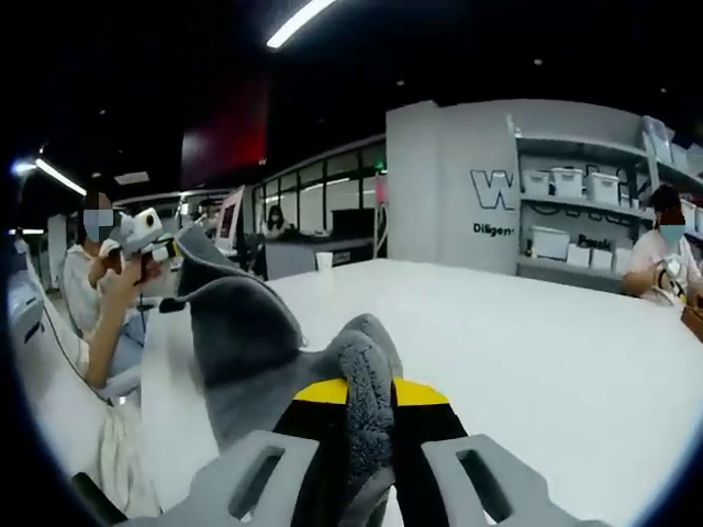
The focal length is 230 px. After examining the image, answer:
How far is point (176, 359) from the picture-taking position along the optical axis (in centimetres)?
30.0

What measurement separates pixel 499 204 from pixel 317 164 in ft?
12.78

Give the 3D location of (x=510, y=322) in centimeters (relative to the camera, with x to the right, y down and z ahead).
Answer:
(33.5, 11.2, 45.9)

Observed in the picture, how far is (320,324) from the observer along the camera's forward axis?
0.49 metres

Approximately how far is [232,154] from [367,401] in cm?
87.1

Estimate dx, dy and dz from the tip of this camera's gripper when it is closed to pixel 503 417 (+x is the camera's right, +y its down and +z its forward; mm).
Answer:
(153, 117, 75)

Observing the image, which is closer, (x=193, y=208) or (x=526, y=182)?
(x=526, y=182)

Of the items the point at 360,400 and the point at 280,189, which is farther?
the point at 280,189

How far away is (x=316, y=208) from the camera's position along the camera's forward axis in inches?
192.21

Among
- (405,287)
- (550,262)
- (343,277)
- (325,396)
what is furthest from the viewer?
(550,262)

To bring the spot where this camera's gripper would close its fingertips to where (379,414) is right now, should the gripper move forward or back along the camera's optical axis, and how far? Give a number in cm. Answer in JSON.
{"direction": "back", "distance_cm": 4.8}

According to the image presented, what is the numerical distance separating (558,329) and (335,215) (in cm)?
411.9

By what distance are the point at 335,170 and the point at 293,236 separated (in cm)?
215.1

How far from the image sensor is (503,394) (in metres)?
0.24

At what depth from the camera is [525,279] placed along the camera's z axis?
2.747ft

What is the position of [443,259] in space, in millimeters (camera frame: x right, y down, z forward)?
(961, -182, 2793)

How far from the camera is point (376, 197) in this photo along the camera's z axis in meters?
2.92

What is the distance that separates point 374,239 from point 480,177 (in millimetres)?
1591

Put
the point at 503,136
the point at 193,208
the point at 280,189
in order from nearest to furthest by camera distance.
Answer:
1. the point at 503,136
2. the point at 193,208
3. the point at 280,189

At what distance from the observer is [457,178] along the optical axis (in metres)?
2.50

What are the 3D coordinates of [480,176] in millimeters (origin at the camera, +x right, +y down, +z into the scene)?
(1341, -1152, 2321)

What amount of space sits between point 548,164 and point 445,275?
2.16 meters

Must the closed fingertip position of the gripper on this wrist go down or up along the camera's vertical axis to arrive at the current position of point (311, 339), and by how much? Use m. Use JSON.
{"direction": "down", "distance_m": 0.070}

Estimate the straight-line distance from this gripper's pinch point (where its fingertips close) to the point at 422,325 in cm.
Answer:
37.4

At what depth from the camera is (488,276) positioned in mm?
903

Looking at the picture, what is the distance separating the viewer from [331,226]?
472.7cm

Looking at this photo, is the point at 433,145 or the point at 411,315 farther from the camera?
the point at 433,145
